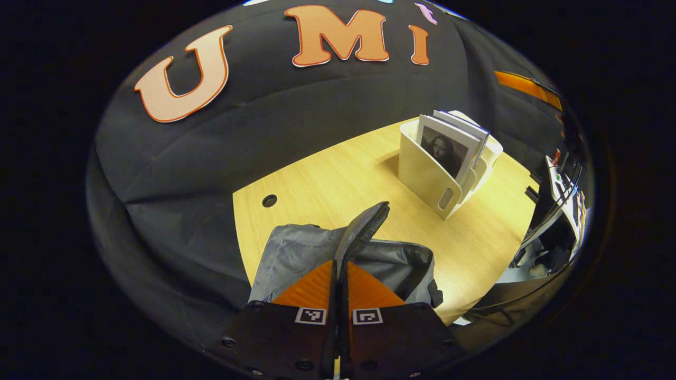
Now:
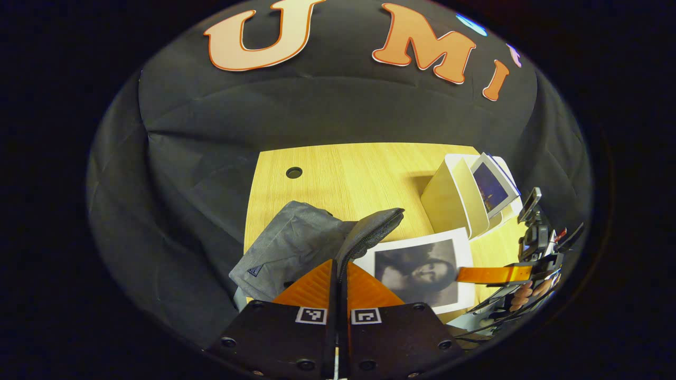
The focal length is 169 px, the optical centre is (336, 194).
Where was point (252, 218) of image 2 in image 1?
[247, 255]
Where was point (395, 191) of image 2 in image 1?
[371, 181]
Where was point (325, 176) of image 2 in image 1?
[299, 193]
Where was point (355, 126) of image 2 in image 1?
[308, 136]
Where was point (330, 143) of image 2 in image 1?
[292, 161]
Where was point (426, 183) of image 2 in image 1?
[397, 161]
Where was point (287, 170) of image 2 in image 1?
[262, 201]
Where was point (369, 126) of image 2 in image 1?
[321, 131]
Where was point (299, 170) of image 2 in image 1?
[273, 196]
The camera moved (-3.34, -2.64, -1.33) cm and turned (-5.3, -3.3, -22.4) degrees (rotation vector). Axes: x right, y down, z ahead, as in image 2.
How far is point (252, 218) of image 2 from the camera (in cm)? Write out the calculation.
In image 1: (247, 255)
Lens distortion: too large to triangulate
Estimated depth ≈ 45.8 cm
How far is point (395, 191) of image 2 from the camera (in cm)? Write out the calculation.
In image 1: (371, 181)
Lens distortion: small
Corrected for the turn = (371, 181) rotated by (5.3, 3.3, 22.4) degrees = (387, 182)
Shift in y = 182 - 191 = -9 px, too small to triangulate
Estimated depth ≈ 53.5 cm
